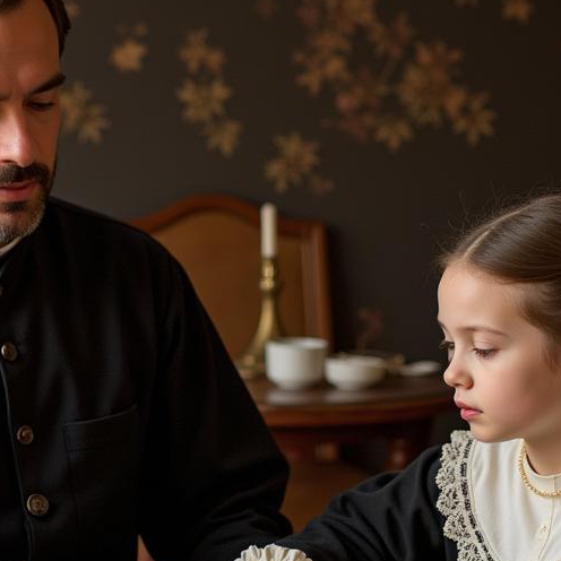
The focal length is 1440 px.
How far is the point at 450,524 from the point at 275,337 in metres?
2.17

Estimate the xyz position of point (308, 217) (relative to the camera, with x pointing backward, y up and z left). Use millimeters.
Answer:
(-4244, 183, -81)

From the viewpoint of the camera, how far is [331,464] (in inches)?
155

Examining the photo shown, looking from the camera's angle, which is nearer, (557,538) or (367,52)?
(557,538)

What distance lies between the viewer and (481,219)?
67.6 inches

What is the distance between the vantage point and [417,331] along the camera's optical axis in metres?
4.39

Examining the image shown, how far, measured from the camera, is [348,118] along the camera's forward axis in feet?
14.0

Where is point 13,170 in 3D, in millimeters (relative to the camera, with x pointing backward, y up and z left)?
(-1826, 140, 340)

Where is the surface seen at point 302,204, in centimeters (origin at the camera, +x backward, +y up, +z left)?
(-424, 22, -6)

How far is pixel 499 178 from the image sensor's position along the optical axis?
4492 mm

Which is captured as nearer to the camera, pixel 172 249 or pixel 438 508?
pixel 438 508

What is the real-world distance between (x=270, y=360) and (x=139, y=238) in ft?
4.86

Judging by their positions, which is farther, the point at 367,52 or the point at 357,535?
the point at 367,52

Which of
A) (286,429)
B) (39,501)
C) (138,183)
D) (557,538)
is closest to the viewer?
(557,538)

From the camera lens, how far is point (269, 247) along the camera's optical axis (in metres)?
3.77

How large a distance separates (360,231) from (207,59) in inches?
27.0

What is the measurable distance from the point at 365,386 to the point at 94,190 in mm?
981

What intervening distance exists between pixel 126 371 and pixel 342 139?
241cm

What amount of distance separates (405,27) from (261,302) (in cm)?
93

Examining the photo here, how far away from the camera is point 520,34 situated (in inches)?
176

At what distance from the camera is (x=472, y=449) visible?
1713 millimetres

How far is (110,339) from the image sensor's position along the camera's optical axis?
1971 mm

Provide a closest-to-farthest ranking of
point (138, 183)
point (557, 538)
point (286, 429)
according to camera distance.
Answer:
point (557, 538), point (286, 429), point (138, 183)
